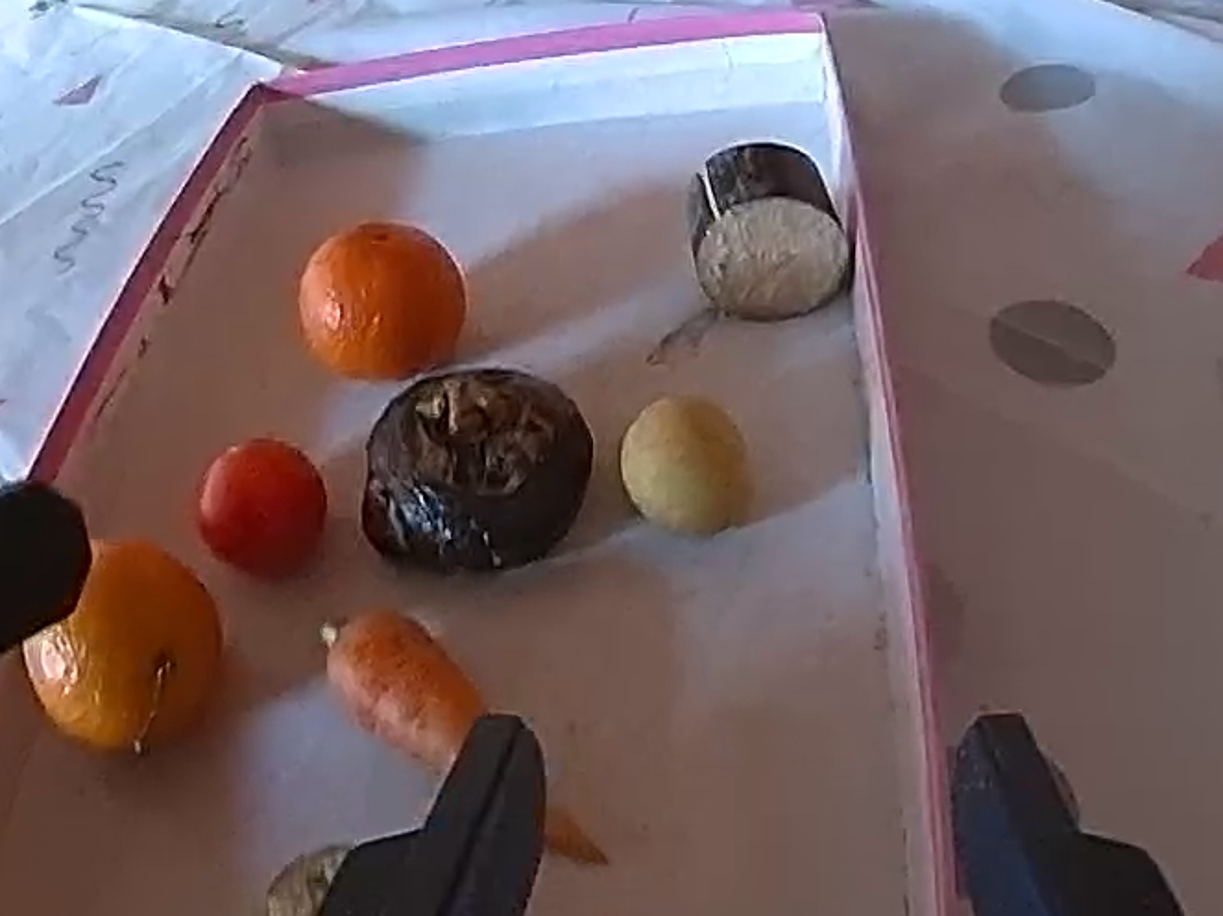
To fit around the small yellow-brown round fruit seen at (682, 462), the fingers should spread 2.5 cm.
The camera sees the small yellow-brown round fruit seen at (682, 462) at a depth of 21.3 cm.
